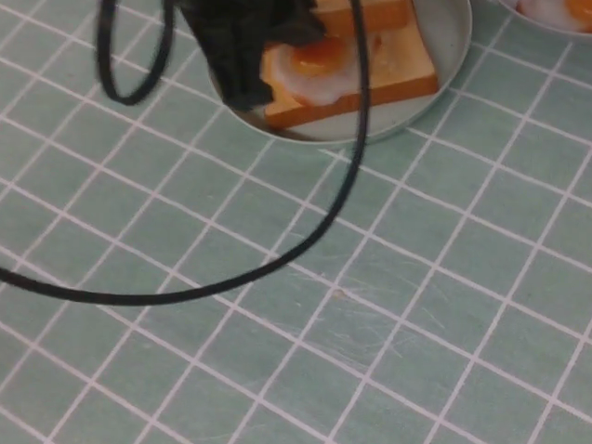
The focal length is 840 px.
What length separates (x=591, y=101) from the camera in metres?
0.528

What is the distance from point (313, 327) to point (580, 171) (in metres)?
0.190

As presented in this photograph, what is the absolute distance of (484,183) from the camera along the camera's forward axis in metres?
0.519

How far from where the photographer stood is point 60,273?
0.563 m

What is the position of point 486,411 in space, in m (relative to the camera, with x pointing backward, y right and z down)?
(-0.451, 0.103, 0.104)

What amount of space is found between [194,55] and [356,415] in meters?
0.299

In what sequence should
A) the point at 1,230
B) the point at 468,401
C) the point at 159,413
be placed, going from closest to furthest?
the point at 468,401, the point at 159,413, the point at 1,230

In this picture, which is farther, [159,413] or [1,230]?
[1,230]

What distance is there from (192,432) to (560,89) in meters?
0.314

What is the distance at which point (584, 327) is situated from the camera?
45.8cm

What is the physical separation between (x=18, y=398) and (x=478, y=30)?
0.379 meters

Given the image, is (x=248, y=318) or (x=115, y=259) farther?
(x=115, y=259)

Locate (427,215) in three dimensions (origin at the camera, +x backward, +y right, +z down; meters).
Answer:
(-0.518, 0.081, -0.004)

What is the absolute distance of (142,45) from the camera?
64.5 centimetres

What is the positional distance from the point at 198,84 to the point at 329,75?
114mm

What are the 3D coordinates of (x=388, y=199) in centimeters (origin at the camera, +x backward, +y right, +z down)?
(-53.0, 5.8, -1.4)

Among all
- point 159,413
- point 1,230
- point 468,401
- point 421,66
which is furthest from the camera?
point 1,230

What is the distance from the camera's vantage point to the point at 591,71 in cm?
53.9

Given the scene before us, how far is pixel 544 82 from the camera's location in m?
0.544

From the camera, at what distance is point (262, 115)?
580 mm

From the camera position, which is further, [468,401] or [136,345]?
[136,345]

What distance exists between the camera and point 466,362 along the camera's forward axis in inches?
18.36

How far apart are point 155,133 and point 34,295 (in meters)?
0.135
